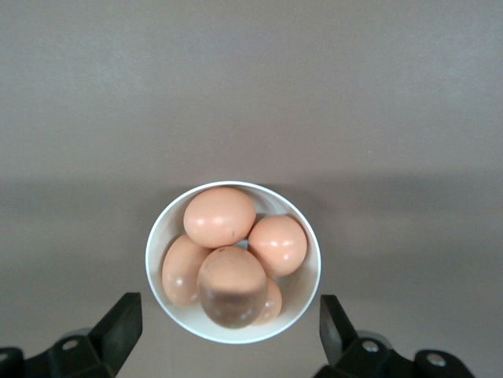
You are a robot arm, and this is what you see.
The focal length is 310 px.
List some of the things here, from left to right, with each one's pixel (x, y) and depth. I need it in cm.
- brown egg: [183, 260]; 20.5 cm
- brown egg: [216, 217]; 19.4 cm
- brown egg: [232, 283]; 17.8 cm
- brown egg: [272, 308]; 21.0 cm
- brown egg: [279, 242]; 19.9 cm
- white bowl: [299, 289]; 21.9 cm

